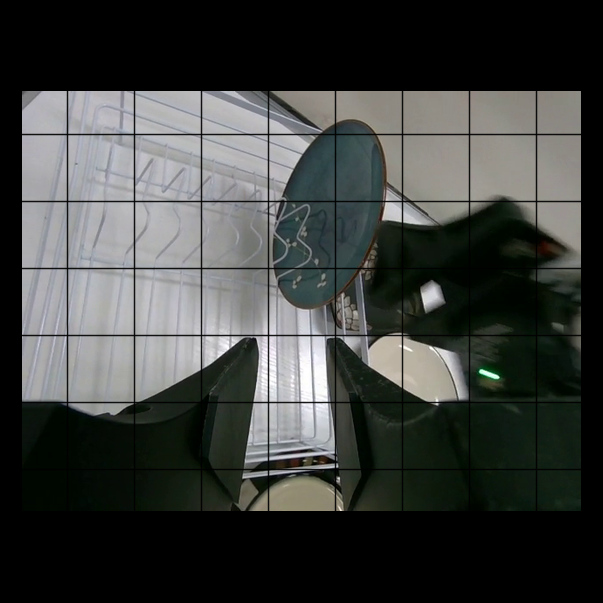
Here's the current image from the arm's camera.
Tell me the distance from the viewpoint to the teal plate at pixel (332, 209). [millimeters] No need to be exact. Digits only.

374

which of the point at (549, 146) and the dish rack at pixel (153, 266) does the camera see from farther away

point at (549, 146)

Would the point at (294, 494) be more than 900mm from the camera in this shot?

nope

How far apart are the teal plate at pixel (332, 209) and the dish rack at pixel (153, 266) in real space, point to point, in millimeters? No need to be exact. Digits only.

216

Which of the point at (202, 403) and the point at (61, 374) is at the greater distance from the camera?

point at (61, 374)

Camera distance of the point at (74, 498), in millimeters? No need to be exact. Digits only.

37

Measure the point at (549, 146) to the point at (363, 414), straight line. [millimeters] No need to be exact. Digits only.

660

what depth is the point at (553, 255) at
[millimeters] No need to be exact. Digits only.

184

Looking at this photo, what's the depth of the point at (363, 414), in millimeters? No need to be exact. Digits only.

69

